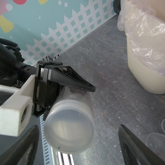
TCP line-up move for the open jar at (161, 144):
Right: 10 inches / down: 8 inches.
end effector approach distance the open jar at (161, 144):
4 inches.
